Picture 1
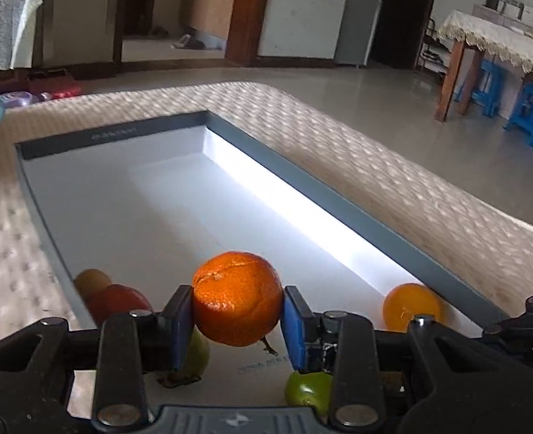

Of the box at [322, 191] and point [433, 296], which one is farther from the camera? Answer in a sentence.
My answer is the box at [322, 191].
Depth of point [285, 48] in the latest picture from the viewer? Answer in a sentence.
The camera is 277.2 centimeters from point [285, 48] in the latest picture.
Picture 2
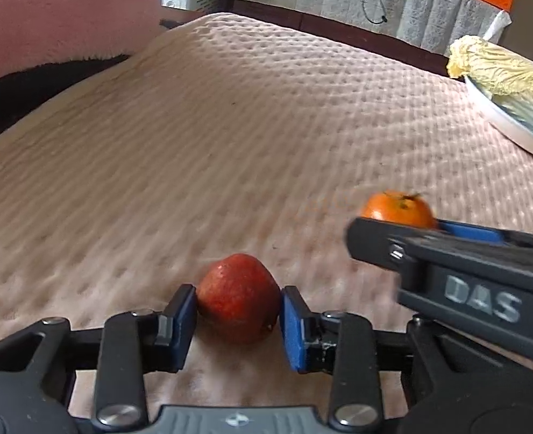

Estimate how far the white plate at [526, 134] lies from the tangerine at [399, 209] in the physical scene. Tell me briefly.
Just about 27.8 centimeters.
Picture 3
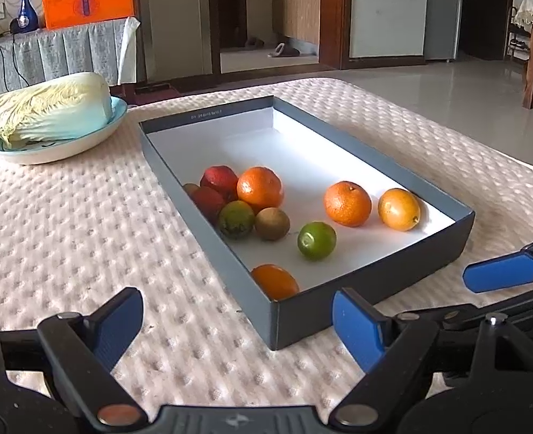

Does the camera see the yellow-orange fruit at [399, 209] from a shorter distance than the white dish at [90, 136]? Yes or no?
Yes
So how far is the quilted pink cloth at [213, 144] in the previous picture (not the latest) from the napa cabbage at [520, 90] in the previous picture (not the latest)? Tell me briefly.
Roughly 35.1 centimeters in a straight line.
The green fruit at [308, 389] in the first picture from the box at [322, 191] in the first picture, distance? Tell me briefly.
Around 14.8 centimeters.
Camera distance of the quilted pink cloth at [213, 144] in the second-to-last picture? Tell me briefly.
Close to 26.6 centimeters.
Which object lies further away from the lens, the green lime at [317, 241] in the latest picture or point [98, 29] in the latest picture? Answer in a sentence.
It's point [98, 29] in the latest picture.
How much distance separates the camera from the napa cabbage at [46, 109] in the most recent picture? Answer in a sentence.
It's 43.3 centimeters away.
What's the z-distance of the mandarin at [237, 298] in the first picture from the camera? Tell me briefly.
Depth: 14.1 centimeters.
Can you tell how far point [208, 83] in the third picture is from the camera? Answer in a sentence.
It's about 229.7 centimeters away.
